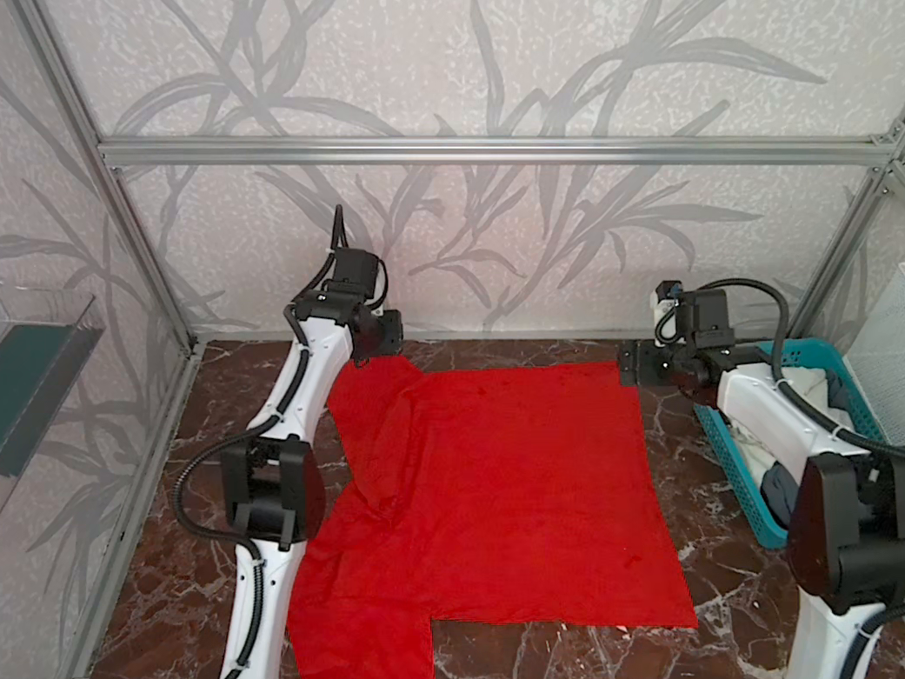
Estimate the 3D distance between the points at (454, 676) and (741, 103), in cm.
91.2
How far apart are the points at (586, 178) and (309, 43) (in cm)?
46.1
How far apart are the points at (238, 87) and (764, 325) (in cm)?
103.8
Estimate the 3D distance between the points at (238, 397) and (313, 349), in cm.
46.5
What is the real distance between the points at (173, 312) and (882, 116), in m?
1.220
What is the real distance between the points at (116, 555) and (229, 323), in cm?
47.4
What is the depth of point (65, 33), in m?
0.855
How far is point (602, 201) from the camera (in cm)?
107.7
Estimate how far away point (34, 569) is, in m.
0.856
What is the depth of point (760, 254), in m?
1.157
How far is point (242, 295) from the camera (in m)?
1.215
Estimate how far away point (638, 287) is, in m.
1.216
